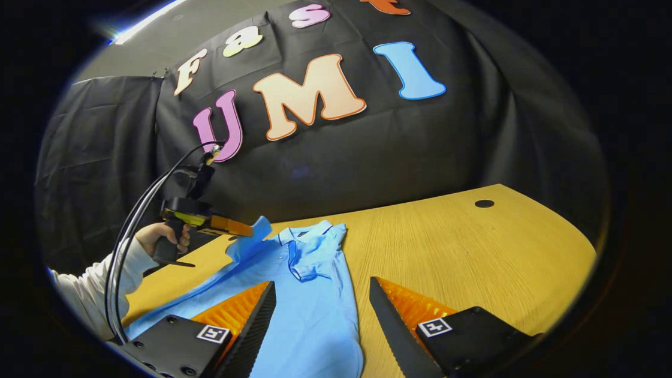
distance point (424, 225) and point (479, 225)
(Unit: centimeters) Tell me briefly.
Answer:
Approximately 13.1 cm.
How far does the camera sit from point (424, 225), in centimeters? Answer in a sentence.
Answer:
I'd say 38.9 cm.
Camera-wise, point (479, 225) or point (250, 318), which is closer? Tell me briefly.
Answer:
point (250, 318)
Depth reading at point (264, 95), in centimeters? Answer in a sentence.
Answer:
It's about 60.6 cm away.
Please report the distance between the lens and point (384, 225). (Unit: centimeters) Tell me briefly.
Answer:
Roughly 44.7 cm.
